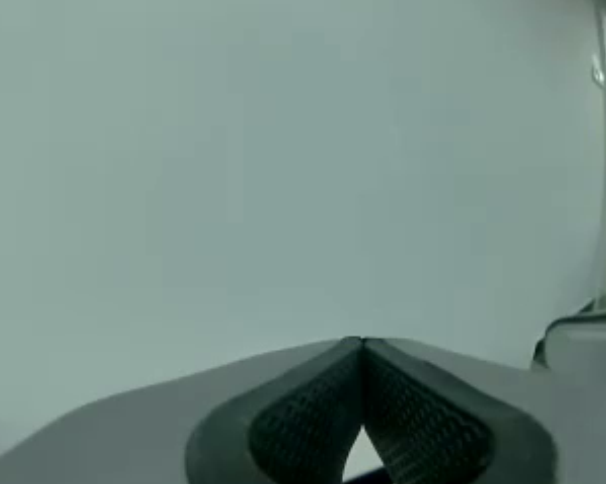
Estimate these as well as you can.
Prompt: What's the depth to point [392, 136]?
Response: 66.2 centimetres

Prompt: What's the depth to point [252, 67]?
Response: 51.4 centimetres

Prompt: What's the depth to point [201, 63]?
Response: 48.1 centimetres

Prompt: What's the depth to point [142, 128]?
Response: 47.2 centimetres

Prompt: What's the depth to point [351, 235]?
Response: 67.4 centimetres

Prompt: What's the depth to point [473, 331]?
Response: 93.8 centimetres

